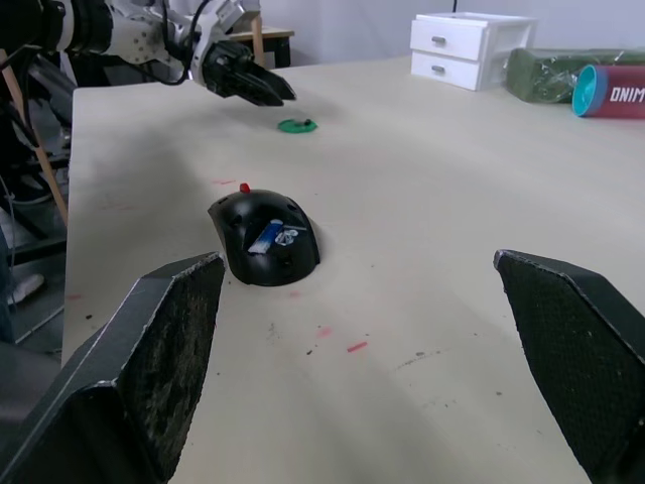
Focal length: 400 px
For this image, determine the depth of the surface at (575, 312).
72mm
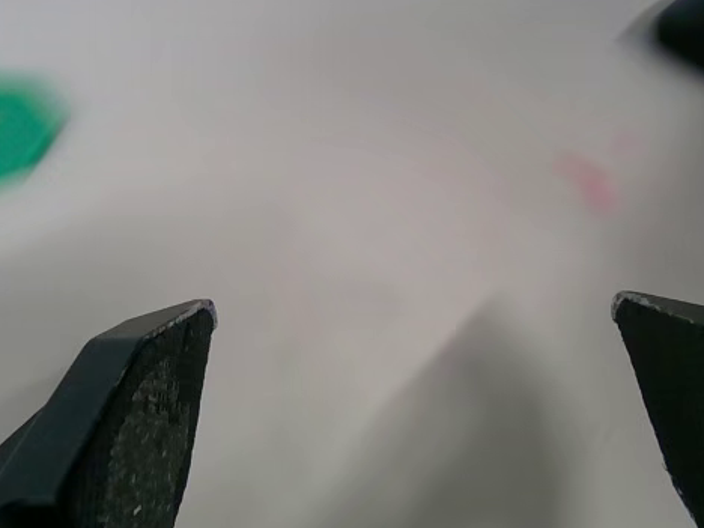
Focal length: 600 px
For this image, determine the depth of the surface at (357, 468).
119mm
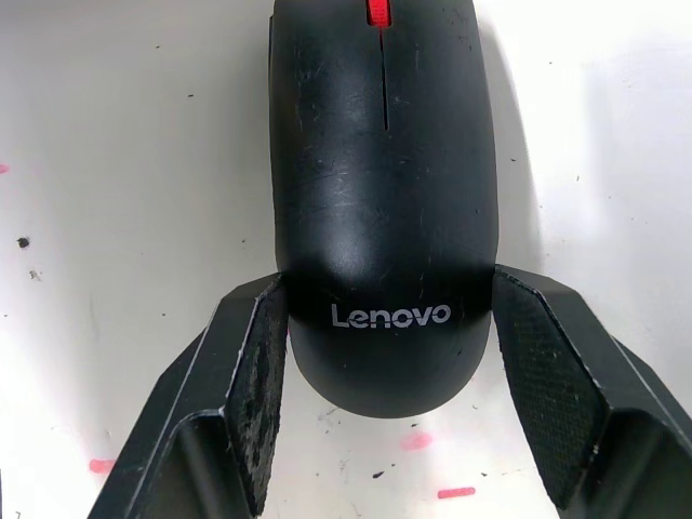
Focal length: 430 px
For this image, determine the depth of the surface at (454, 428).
134mm
